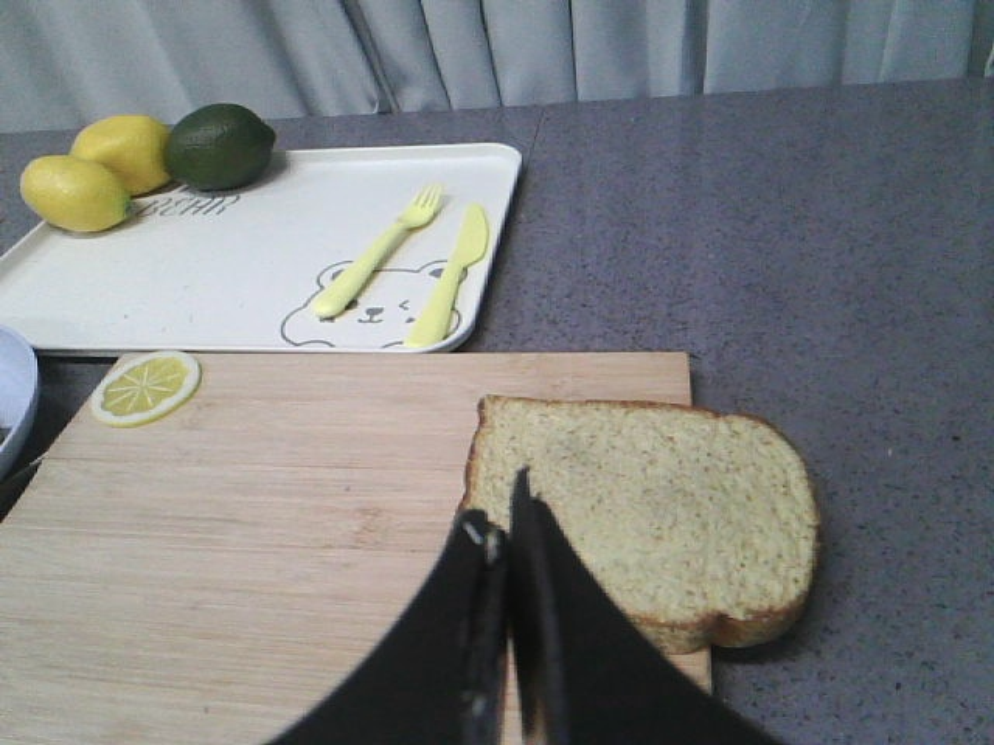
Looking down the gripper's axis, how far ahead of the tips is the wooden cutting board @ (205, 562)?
18.3 cm

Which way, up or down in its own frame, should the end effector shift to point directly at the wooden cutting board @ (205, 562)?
down

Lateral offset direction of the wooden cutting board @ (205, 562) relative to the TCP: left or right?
left

